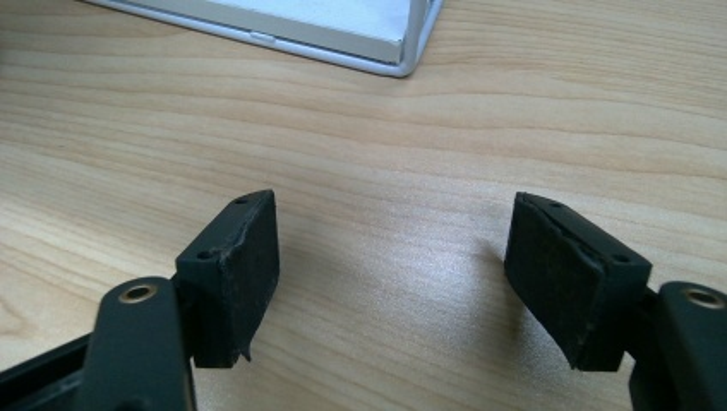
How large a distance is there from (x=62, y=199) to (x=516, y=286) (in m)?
0.14

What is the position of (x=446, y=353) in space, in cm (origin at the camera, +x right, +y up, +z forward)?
(2.2, -3.8, 9.6)

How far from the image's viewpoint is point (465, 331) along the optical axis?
98 millimetres

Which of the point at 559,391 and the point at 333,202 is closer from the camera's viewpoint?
the point at 559,391

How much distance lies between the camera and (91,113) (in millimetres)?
133

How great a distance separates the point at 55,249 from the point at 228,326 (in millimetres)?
79

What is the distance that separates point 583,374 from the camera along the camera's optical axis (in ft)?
0.31

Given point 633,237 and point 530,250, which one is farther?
point 633,237

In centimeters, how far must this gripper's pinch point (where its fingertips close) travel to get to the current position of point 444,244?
1.6

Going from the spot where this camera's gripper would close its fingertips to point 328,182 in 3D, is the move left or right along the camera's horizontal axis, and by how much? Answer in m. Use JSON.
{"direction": "left", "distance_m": 0.020}

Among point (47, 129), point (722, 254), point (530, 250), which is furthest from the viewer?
point (47, 129)

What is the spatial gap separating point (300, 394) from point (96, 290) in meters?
0.06

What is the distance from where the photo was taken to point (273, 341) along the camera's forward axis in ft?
0.32

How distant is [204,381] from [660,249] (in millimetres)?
133

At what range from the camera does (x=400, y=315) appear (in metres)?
0.10

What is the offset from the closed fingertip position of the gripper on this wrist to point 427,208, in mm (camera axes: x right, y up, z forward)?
(11, 6, 3)

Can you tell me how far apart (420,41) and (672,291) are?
10.9cm

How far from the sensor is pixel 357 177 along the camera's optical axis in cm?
12.1

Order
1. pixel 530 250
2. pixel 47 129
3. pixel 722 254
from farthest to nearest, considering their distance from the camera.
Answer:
1. pixel 47 129
2. pixel 722 254
3. pixel 530 250

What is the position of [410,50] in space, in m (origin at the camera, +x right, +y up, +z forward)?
(0.017, 0.054, 0.131)

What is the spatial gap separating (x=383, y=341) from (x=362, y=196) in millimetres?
44

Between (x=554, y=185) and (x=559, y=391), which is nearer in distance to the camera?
(x=559, y=391)

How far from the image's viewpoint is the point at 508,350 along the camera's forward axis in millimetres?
96

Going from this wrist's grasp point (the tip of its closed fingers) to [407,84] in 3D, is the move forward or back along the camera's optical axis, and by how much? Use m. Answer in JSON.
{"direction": "forward", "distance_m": 0.028}

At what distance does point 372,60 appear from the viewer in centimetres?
13.8

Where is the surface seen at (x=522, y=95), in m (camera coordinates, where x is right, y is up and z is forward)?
(0.059, 0.041, 0.138)

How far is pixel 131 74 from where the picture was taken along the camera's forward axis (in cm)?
14.2
